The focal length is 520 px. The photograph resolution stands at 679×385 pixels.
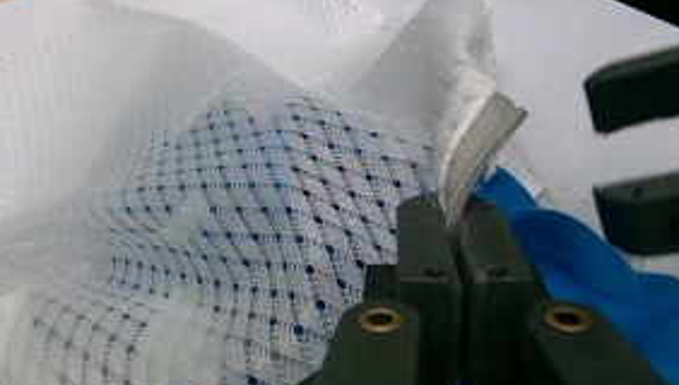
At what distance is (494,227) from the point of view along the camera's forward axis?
92 millimetres

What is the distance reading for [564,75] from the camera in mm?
302

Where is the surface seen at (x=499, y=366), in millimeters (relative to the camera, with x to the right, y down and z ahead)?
(24, 26, 76)

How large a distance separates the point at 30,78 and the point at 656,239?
29.9 centimetres

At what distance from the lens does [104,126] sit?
26.2cm

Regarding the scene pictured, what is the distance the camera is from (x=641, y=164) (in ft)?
0.825

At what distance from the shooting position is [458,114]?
4.92 inches

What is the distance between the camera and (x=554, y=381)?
0.058m

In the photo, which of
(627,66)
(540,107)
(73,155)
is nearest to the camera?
(627,66)

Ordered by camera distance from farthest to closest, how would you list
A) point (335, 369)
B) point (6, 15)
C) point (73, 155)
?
point (6, 15) > point (73, 155) > point (335, 369)

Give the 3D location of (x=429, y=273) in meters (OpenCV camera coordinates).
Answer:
(0.014, 0.013, 0.081)

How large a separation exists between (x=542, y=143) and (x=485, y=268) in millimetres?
206

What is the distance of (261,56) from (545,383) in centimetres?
27.4

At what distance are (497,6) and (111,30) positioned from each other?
0.805 feet

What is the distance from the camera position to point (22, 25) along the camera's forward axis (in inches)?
12.67

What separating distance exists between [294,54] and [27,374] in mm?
206

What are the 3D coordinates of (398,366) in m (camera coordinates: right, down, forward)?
(0.007, 0.021, 0.061)

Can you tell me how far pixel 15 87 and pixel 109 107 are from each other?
53 mm

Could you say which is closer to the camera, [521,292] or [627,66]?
[521,292]

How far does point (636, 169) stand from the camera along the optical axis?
24.9cm

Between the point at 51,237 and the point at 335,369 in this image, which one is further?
the point at 51,237

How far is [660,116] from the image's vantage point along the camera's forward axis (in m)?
0.170
